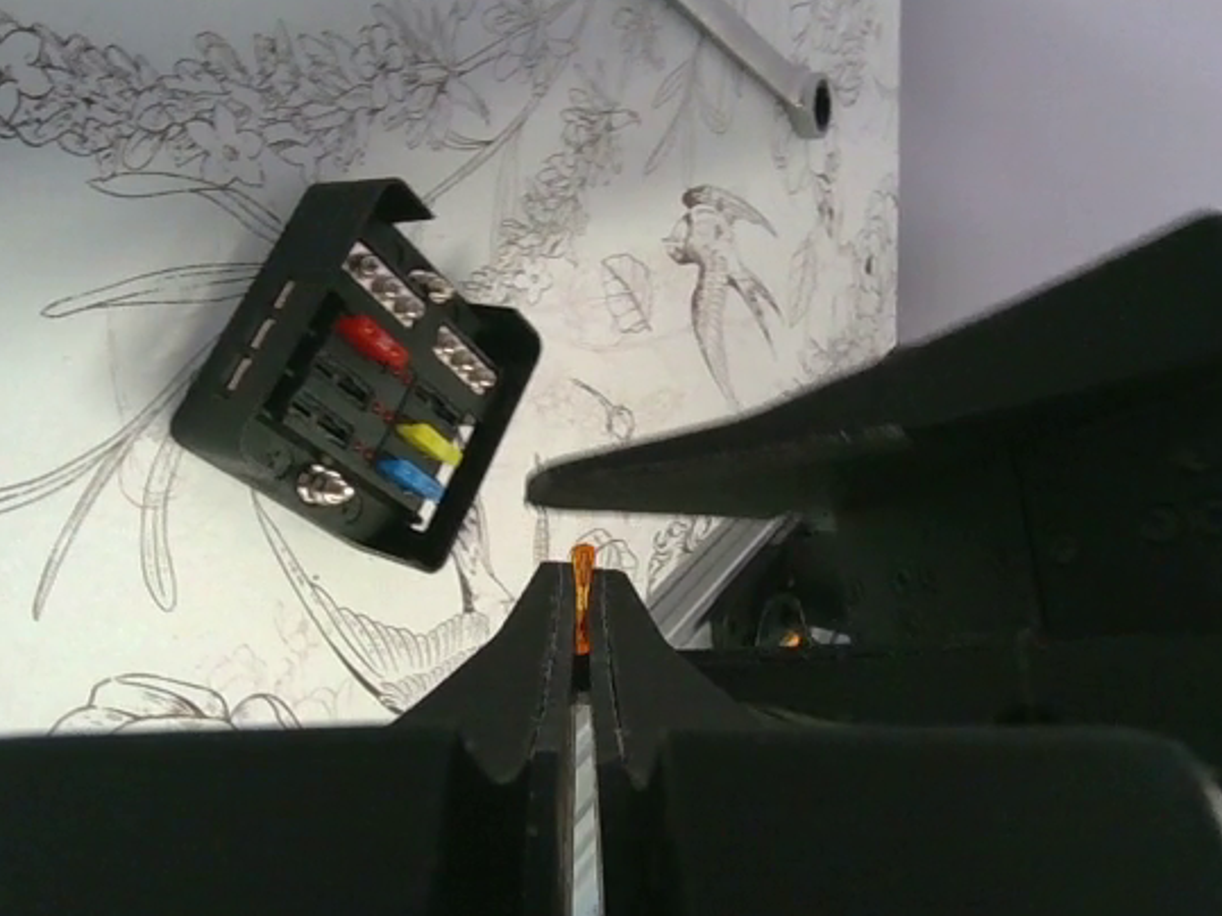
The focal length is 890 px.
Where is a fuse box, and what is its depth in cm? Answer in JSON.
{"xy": [354, 393], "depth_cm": 25.1}
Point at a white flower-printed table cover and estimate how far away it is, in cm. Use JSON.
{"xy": [107, 109], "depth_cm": 20.7}
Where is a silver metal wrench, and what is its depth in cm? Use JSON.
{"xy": [808, 105], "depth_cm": 49.4}
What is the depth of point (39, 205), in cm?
19.9
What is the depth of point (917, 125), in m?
0.673
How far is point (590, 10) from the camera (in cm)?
34.6
